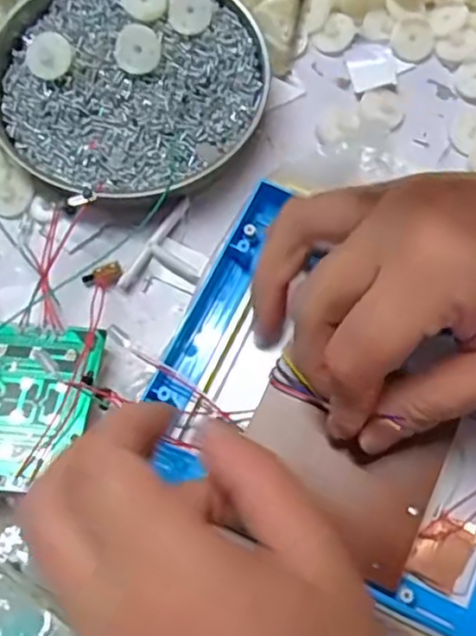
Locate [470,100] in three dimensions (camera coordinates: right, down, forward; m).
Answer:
(0.122, -0.114, 0.341)

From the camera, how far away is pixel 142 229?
0.326 metres

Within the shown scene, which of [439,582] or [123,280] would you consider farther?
[123,280]

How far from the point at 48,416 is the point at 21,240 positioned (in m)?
0.096

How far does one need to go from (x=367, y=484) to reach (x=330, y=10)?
0.824 ft

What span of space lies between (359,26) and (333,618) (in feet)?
0.988

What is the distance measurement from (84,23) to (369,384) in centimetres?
25.3

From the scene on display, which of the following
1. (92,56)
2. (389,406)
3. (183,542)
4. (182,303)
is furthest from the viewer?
(92,56)

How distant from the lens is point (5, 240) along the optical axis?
0.327 m

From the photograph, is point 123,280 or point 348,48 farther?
point 348,48

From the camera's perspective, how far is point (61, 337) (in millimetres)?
295

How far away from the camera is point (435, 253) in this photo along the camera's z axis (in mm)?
185

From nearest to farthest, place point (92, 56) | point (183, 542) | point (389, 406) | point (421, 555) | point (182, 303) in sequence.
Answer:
1. point (183, 542)
2. point (389, 406)
3. point (421, 555)
4. point (182, 303)
5. point (92, 56)

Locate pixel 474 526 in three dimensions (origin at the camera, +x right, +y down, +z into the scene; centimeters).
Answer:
(8.9, 7.8, 24.8)

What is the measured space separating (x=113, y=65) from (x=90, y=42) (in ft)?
0.054

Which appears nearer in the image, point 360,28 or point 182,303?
point 182,303

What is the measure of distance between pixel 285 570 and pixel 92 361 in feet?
0.457

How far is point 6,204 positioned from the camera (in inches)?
12.96

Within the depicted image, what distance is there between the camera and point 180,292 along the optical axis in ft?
1.031

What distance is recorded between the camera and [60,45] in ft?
1.118

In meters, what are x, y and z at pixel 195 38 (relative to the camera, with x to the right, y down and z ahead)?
(-0.022, -0.143, 0.342)

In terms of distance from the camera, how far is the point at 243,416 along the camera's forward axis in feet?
0.847

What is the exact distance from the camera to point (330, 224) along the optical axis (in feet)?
0.757
